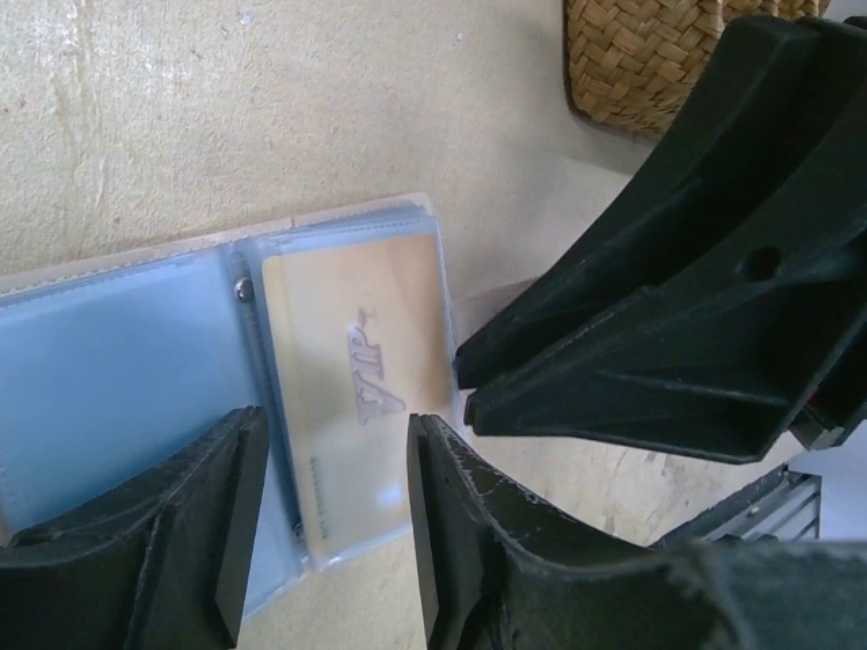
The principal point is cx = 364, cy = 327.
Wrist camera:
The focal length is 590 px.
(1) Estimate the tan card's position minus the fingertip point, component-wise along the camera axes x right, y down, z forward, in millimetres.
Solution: 5, -31, 21
